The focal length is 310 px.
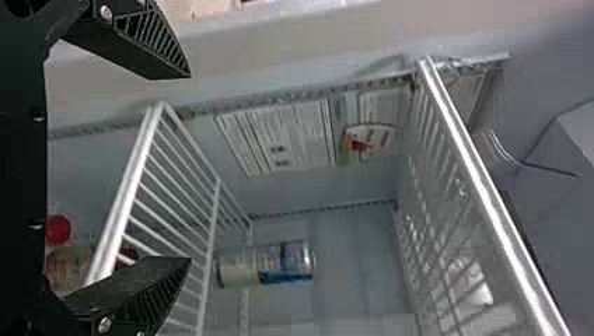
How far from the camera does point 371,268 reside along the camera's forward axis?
0.528 meters

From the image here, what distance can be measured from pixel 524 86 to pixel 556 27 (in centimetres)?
7.1

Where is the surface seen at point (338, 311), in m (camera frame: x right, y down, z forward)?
(0.060, 0.239, 0.498)

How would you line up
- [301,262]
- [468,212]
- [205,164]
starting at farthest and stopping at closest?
1. [205,164]
2. [301,262]
3. [468,212]

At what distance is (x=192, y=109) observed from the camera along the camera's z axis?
364mm

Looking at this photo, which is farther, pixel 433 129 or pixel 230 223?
pixel 230 223

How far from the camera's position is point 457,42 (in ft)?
1.014

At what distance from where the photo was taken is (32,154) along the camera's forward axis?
0.258 ft

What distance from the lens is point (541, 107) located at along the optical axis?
1.263 ft

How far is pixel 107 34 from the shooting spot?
11.6 cm

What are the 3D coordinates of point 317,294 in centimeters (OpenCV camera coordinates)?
(2.7, 21.9, 51.9)

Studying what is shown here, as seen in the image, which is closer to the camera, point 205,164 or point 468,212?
point 468,212

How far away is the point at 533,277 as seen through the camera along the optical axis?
0.168 m

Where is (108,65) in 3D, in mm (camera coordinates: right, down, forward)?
(-202, -106, 315)

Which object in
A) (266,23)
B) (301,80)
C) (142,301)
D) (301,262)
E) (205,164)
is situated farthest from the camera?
(205,164)

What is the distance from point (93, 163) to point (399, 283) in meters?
0.511

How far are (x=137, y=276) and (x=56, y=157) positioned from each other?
15.30 inches

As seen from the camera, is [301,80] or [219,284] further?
[219,284]

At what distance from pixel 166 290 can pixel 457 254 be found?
0.823ft

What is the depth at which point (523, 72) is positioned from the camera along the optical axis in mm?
341

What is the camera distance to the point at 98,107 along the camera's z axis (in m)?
0.356

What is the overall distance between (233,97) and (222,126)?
53 millimetres

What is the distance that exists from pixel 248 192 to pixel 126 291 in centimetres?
39.0
